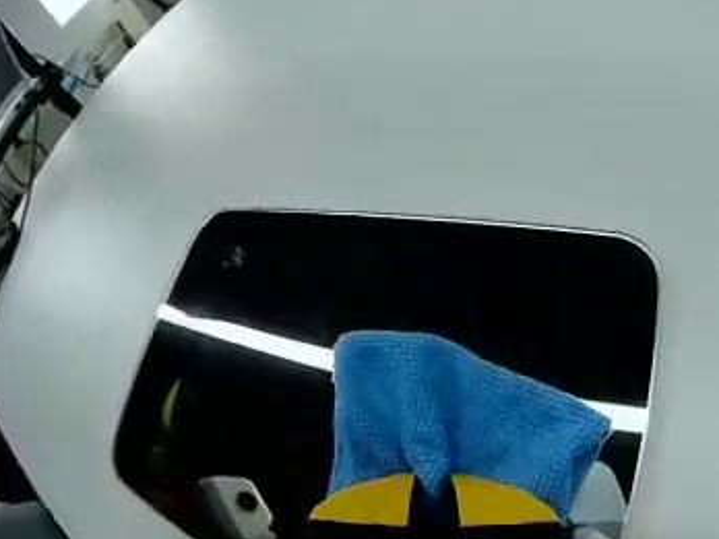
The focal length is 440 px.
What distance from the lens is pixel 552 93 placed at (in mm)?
190

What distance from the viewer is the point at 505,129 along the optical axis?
0.190 metres

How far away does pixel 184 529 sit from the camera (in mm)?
155

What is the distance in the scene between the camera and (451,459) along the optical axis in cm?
10.9

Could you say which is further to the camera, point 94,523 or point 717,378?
point 94,523

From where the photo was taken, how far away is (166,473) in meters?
0.171

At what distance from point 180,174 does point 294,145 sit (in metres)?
0.103

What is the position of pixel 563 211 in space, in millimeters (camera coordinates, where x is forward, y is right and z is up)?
(156, 79, 23)

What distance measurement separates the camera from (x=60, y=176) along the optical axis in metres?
0.480

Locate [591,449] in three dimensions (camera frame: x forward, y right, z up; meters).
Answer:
(0.095, 0.060, -0.048)

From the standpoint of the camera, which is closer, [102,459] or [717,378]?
[717,378]

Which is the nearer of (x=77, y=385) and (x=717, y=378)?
(x=717, y=378)

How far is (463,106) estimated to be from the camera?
0.209m

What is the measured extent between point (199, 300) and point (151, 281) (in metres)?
0.057

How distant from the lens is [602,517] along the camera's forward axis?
97 millimetres

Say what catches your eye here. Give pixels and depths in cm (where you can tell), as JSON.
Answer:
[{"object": "mirror", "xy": [405, 298]}, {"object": "cloth", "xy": [447, 418], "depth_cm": 11.5}]

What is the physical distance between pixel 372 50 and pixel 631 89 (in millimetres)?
173

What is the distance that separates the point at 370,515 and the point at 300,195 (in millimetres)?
171
